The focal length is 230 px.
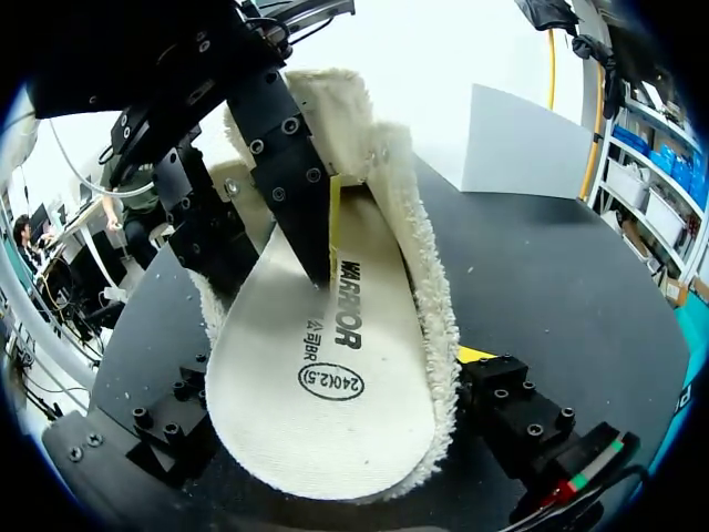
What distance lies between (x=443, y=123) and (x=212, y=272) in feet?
1.061

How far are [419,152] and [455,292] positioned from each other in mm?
319

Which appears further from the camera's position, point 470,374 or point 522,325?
point 522,325

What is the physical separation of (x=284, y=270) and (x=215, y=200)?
1.60 inches

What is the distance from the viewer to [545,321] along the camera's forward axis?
0.386 feet

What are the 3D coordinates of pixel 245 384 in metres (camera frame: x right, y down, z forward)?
(-0.033, 0.036, 0.058)

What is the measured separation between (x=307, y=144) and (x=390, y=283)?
0.198 ft

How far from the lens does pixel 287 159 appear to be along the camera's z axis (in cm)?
6.6

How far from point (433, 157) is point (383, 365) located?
338 mm

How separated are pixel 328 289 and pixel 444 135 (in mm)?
292

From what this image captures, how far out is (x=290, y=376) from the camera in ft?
0.206

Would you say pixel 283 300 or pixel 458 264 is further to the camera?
pixel 458 264

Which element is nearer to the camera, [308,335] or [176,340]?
[308,335]

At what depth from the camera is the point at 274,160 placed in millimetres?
66

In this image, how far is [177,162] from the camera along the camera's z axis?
0.210ft

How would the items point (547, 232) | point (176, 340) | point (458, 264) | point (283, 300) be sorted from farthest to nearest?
point (547, 232), point (458, 264), point (176, 340), point (283, 300)

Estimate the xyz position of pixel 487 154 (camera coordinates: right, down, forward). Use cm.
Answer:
(16.2, -13.4, 23.2)

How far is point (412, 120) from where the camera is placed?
0.367 meters

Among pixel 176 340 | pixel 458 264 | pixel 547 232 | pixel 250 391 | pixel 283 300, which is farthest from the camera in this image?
pixel 547 232

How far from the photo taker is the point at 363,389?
0.202 feet

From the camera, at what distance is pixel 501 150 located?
22.8 cm

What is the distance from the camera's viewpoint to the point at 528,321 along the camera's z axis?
121 mm

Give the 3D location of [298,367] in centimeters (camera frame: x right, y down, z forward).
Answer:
(-1.8, 3.2, 6.5)
